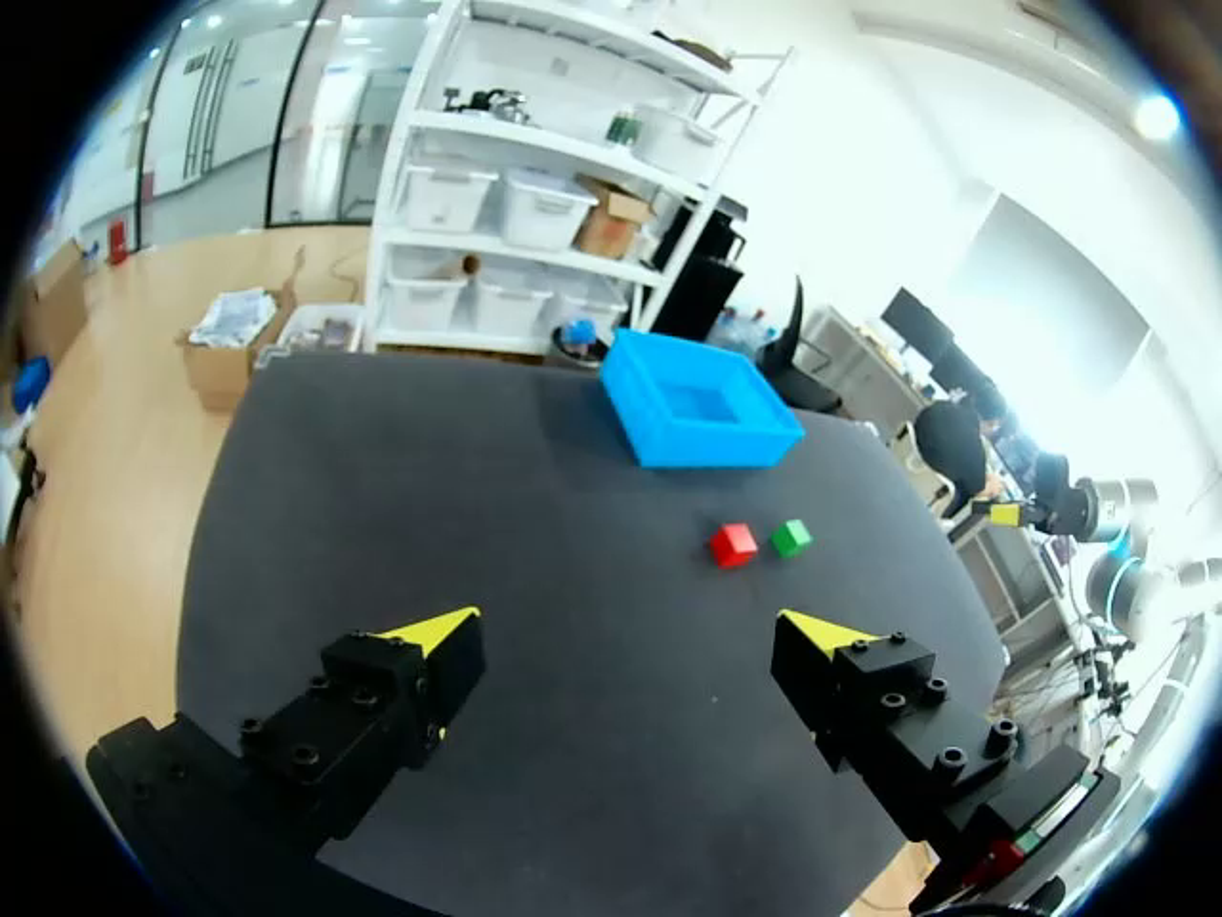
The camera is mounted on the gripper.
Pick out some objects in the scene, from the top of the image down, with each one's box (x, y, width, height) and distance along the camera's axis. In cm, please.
clear plastic storage box: [634, 105, 90, 76], 105.8 cm
clear plastic storage box: [403, 157, 95, 76], 94.4 cm
clear plastic storage box: [502, 168, 96, 82], 109.3 cm
cardboard box: [577, 176, 76, 84], 126.1 cm
white storage shelf: [382, 220, 279, 67], 113.1 cm
clear plastic storage box: [380, 248, 88, 83], 122.3 cm
clear plastic storage box: [474, 260, 80, 78], 136.7 cm
clear plastic storage box: [550, 267, 78, 71], 159.7 cm
black office chair: [756, 277, 86, 138], 157.7 cm
black computer monitor: [882, 288, 71, 75], 243.9 cm
blue plastic bin: [601, 329, 203, 139], 54.4 cm
black computer monitor: [930, 344, 57, 50], 213.7 cm
green cube: [771, 520, 42, 38], 41.6 cm
red cube: [710, 523, 48, 46], 36.7 cm

